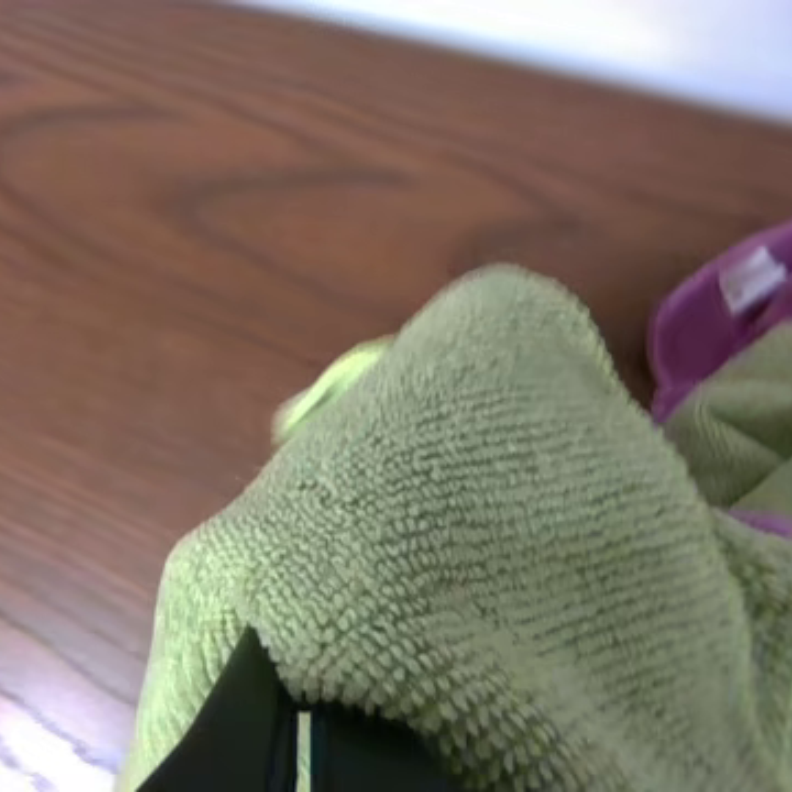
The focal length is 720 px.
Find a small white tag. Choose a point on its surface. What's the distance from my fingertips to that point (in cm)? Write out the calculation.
Where the fingertips would meet: pixel (297, 655), depth ≈ 9.5 cm
Small white tag: pixel (753, 278), depth ≈ 26.0 cm
Ahead = object depth - fingertip depth = 26.0 - 9.5 = 16.5 cm
Right of the fingertips ≈ 16.7 cm
Down from the fingertips ≈ -7.7 cm
Straight-line distance = sqrt(ahead^2 + right^2 + down^2) = sqrt(16.5^2 + 16.7^2 + (-7.7)^2) = 24.7 cm
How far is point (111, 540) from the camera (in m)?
0.293
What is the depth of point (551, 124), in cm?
30.4
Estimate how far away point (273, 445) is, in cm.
29.1
